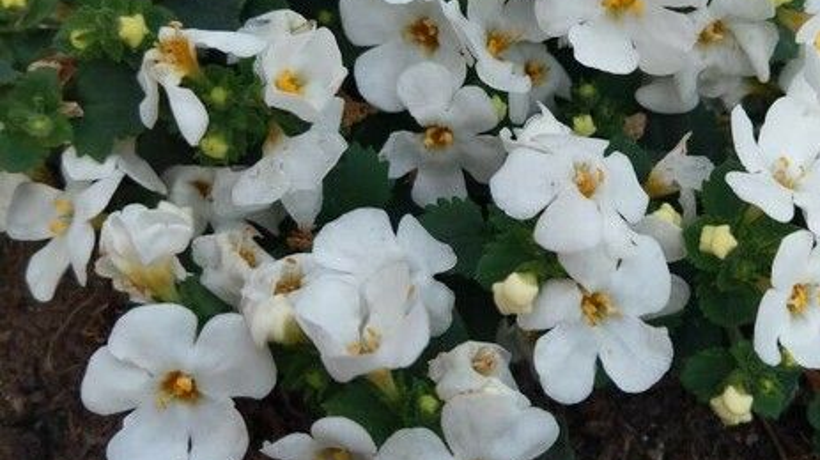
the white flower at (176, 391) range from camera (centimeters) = 21
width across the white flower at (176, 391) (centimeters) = 2
